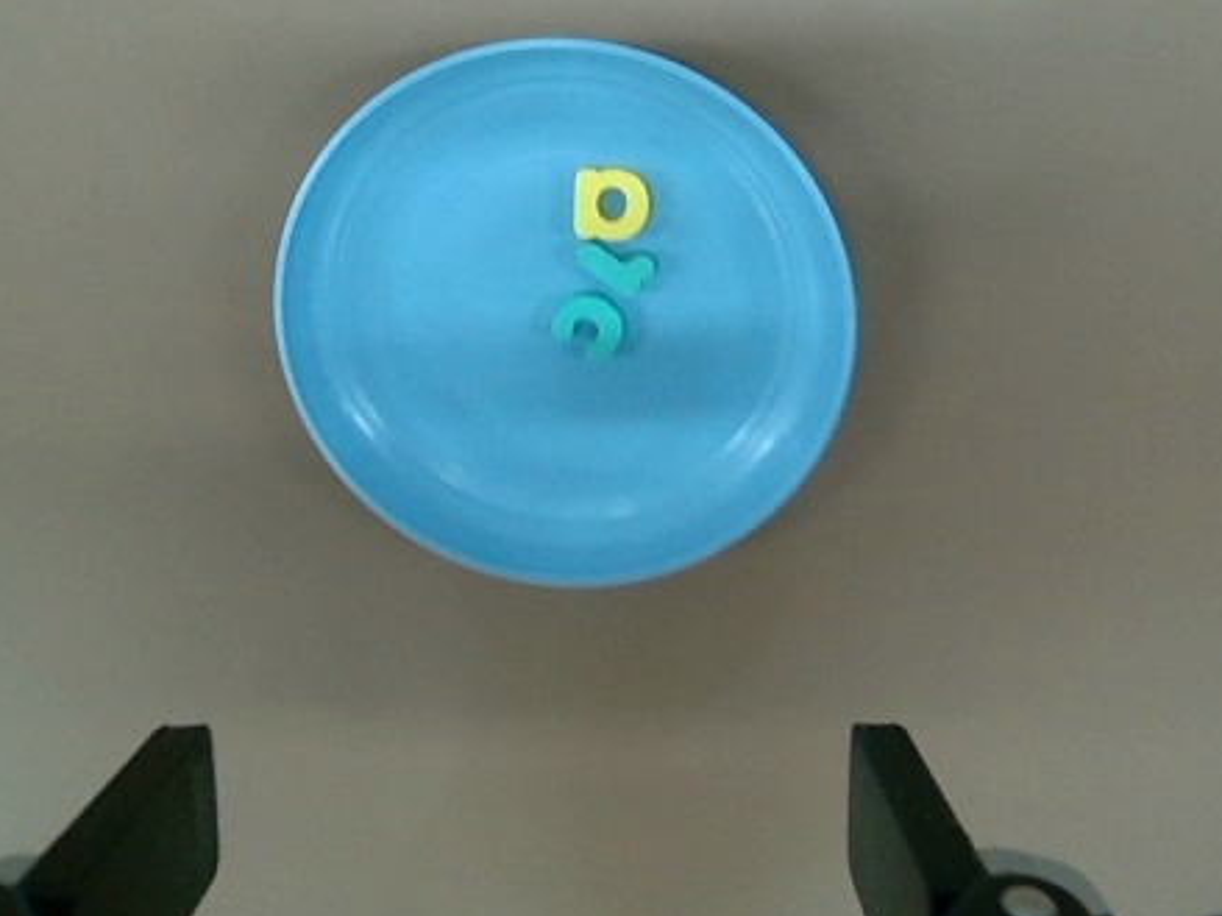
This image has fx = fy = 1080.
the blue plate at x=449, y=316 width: 0.196 metres.
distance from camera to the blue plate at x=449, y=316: 0.386 metres.
